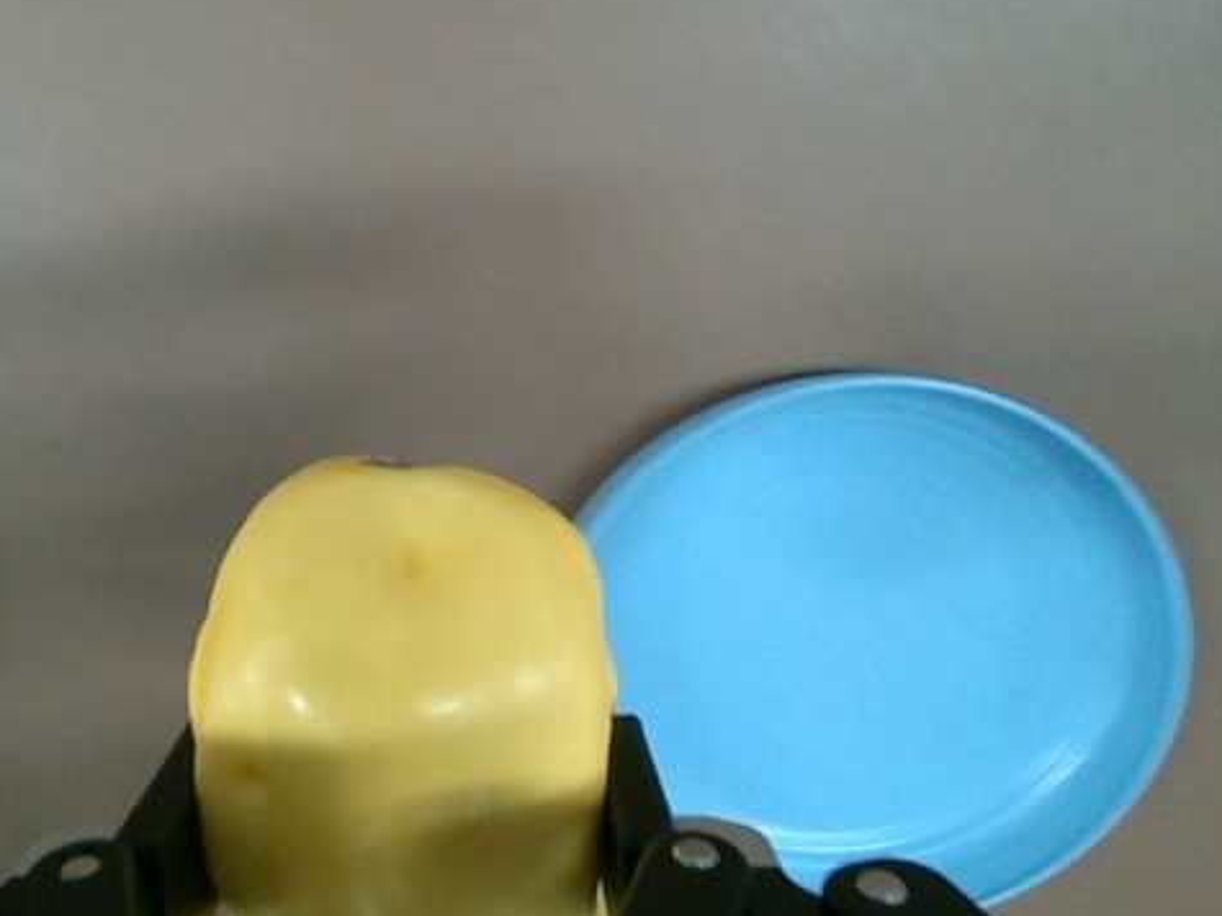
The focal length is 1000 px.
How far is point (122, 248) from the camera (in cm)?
32.0
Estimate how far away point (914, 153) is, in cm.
28.8
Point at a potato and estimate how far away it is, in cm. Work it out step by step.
Location: (400, 729)
Edges: (194, 734), (608, 734)
Apparent span = 608 - 194 = 414 px
True span ≈ 5.6 cm
Distance from the camera = focal length * true span / apparent span = 1000 * 5.6 / 414 = 13.5 cm
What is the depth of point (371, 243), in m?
0.311
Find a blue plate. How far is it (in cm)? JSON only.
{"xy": [937, 626], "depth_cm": 31.9}
